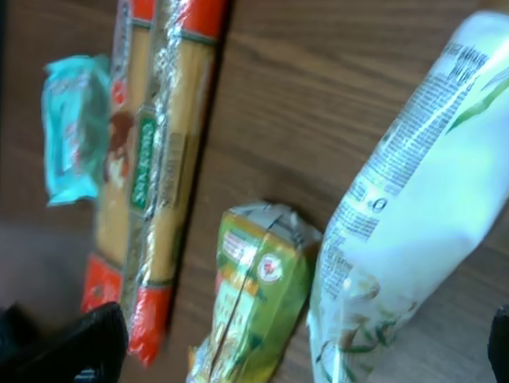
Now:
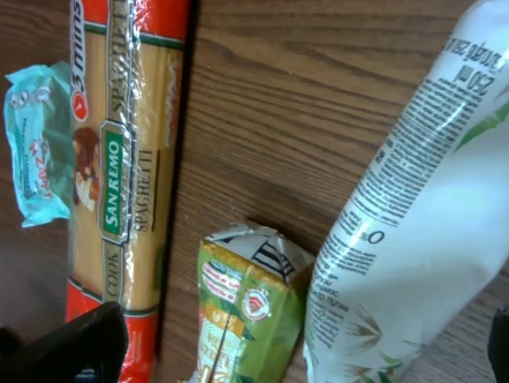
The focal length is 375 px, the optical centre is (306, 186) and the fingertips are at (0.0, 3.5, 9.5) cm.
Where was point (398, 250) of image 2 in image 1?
[398, 217]
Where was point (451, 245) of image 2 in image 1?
[442, 213]
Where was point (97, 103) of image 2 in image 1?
[135, 90]
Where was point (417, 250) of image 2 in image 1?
[414, 218]
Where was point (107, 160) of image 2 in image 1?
[140, 141]
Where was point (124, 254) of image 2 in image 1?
[148, 228]
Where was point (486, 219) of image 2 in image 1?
[471, 192]
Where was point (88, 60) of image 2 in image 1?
[131, 51]
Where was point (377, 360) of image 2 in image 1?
[374, 311]
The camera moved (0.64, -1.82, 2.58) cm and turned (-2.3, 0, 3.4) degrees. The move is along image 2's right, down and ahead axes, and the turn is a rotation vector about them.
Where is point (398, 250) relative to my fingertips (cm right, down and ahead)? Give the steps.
Match in image 1: (398, 217)
Lens distortion: small
Corrected for the turn = (398, 217) rotated by (2.3, 0, -3.4) degrees = (399, 196)
Parallax in y = 196 − 250 = -54 px
Pixels from centre = 196 − 186 = 10 px
Depth = (focal length × move down − pixels from centre × move ahead) ÷ parallax = (375 × (-1.82) − 10 × 2.58) ÷ (-54) = (-682.5 − 25.8) ÷ (-54) = -708.3 ÷ (-54) = 13.1 cm
Right of the camera = (x − centre x) × depth ÷ focal length = (398 − 306) × 13.1 ÷ 375 = 3.2 cm
Down from the camera = (y − centre y) × depth ÷ focal length = (250 − 186) × 13.1 ÷ 375 = 2.2 cm
From the fingertips = (right, down, depth) − fingertips = (3.2, 2.2, 13.1) − (0.0, 3.5, 9.5) = (3.2, -1.3, 3.6) cm
Between the fingers? no
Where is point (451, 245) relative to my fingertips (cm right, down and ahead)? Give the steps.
Match in image 1: (442, 213)
Lens distortion: small
Corrected for the turn = (442, 213) rotated by (2.3, 0, -3.4) degrees = (443, 190)
Parallax in y = 190 − 245 = -55 px
Pixels from centre = 190 − 186 = 4 px
Depth = (focal length × move down − pixels from centre × move ahead) ÷ parallax = (375 × (-1.82) − 4 × 2.58) ÷ (-55) = (-682.5 − 10.32) ÷ (-55) = -692.82 ÷ (-55) = 12.6 cm
Right of the camera = (x − centre x) × depth ÷ focal length = (451 − 306) × 12.6 ÷ 375 = 4.9 cm
Down from the camera = (y − centre y) × depth ÷ focal length = (245 − 186) × 12.6 ÷ 375 = 2.0 cm
From the fingertips = (right, down, depth) − fingertips = (4.9, 2.0, 12.6) − (0.0, 3.5, 9.5) = (4.9, -1.5, 3.1) cm
Between the fingers? no
